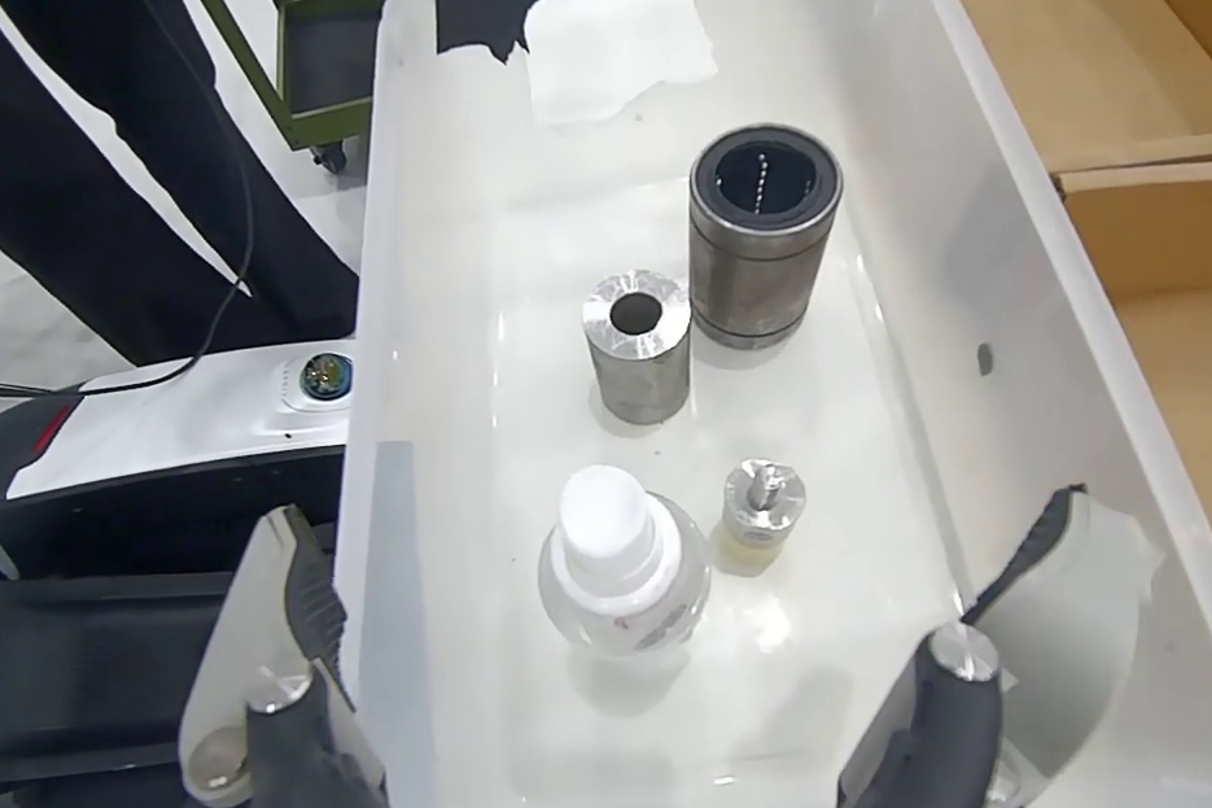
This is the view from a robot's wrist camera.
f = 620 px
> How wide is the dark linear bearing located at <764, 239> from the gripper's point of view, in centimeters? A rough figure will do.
roughly 5 centimeters
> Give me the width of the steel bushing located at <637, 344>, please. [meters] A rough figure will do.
roughly 0.03 meters
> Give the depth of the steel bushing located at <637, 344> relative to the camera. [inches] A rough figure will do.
roughly 8 inches
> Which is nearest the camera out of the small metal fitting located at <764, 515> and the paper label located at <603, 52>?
the small metal fitting
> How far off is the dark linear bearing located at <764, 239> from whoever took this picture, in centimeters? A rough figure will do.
roughly 20 centimeters
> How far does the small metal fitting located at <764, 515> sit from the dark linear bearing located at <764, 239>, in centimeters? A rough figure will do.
roughly 9 centimeters
